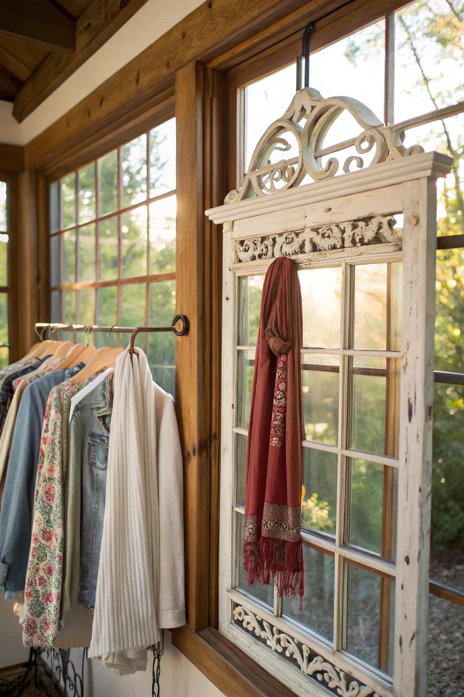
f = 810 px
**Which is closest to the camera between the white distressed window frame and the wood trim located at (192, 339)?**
the white distressed window frame

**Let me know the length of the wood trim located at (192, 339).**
approx. 1.62 m

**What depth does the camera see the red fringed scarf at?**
approx. 1.97 m

